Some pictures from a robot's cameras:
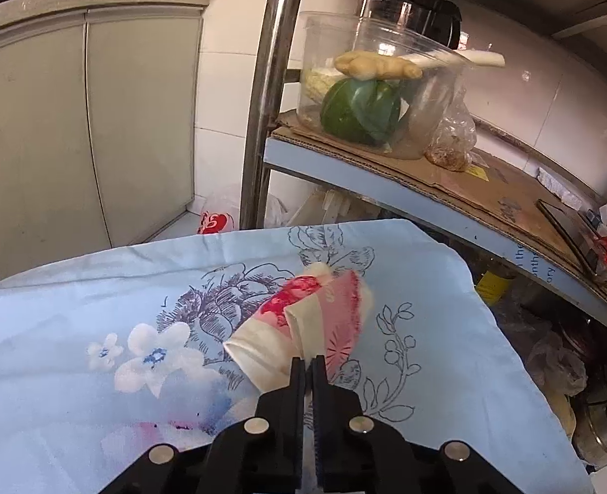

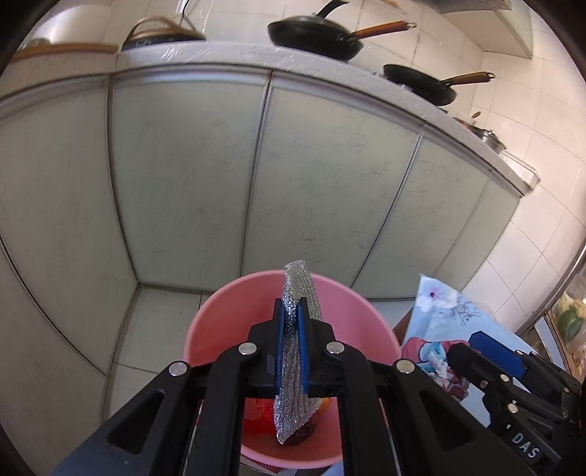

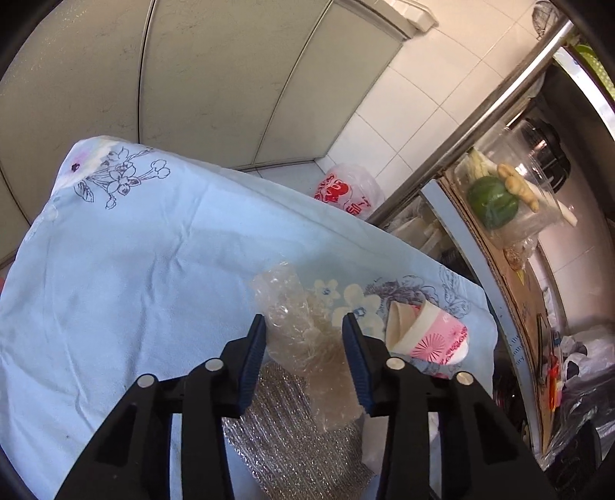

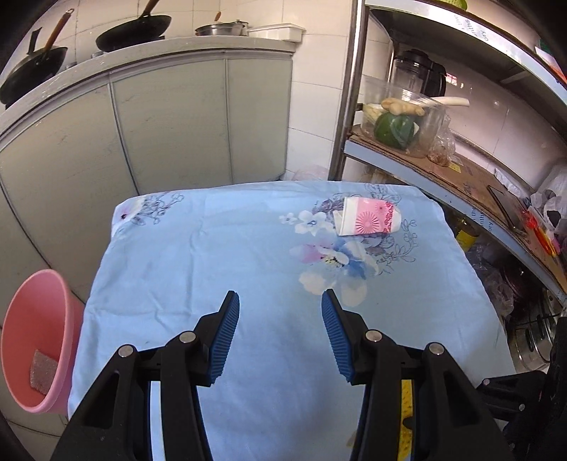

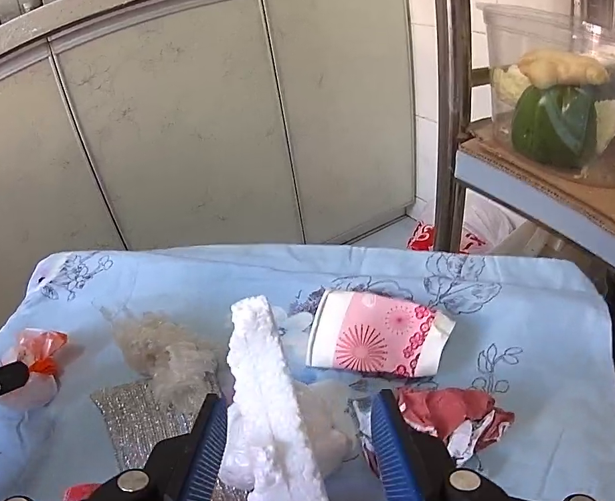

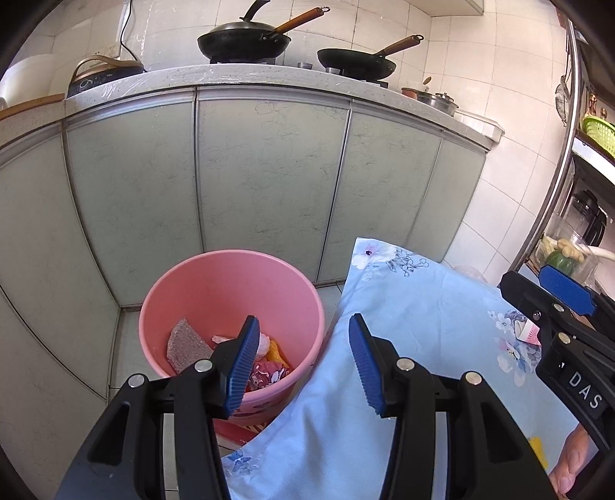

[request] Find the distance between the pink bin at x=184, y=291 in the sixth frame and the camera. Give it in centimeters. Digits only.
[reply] 31.7
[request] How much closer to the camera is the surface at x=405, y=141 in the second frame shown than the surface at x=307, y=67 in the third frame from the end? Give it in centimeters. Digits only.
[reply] 26.4
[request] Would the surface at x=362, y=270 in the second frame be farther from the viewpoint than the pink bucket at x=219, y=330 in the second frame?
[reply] Yes.
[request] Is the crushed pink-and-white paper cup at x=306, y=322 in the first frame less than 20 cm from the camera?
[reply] Yes.
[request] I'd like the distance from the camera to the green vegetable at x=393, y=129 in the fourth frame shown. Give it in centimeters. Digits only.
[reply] 38.7
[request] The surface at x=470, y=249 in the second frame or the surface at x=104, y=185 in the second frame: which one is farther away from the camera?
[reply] surface at x=470, y=249 in the second frame
